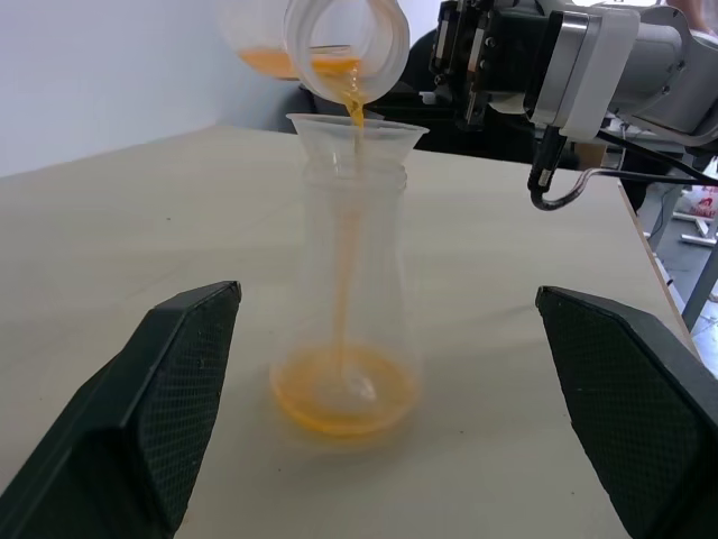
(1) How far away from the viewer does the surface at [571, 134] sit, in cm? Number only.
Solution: 21.2
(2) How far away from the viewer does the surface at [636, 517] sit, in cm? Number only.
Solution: 6.7
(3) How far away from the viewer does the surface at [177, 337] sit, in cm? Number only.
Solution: 6.9
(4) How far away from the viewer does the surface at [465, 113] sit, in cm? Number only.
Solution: 22.3
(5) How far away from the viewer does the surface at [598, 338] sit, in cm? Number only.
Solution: 7.8
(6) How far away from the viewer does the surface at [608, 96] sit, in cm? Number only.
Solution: 19.5
